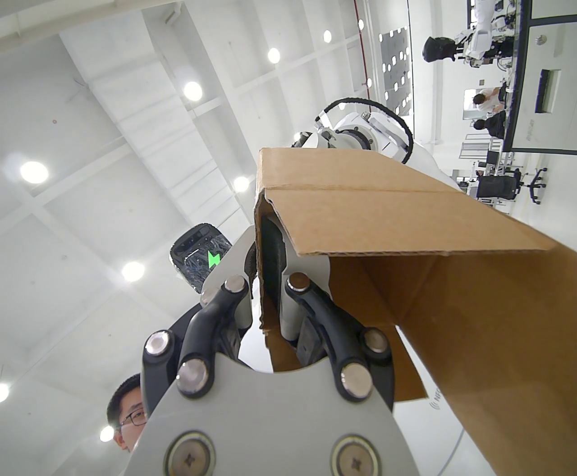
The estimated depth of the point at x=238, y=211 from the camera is 4.3 m.
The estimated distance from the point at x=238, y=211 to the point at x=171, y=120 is 1.9 m.
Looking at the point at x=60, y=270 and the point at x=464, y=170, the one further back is the point at x=464, y=170.
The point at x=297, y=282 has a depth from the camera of 0.1 m.
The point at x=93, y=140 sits 2.8 m from the camera.
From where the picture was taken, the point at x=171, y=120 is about 3.2 m away.
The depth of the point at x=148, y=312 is 3.6 m.
